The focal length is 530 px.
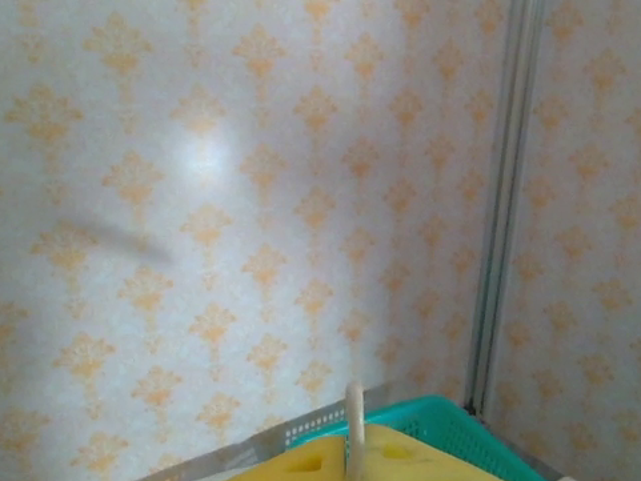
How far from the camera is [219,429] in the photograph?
679 mm

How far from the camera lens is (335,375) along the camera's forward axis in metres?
0.769

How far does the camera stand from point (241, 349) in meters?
0.667

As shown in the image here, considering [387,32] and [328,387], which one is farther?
[328,387]

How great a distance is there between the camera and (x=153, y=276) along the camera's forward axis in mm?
579

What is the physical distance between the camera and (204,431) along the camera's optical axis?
66.7cm

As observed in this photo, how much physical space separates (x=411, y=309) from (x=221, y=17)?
0.497 metres

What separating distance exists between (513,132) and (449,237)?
18.8 centimetres

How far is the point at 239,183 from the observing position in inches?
23.78

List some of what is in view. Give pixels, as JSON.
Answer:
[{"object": "cable", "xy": [356, 425]}]

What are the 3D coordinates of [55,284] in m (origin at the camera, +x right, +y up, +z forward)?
(-0.259, -0.044, 0.526)

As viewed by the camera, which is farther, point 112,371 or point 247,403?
point 247,403

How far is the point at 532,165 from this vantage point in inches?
31.48

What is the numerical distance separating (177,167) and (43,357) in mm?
235

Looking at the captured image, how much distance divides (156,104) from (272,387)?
389mm

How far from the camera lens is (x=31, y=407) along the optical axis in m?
0.543

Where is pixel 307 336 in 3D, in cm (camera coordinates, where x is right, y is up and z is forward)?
(-1.8, -13.2, 72.0)

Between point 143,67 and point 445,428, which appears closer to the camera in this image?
point 143,67
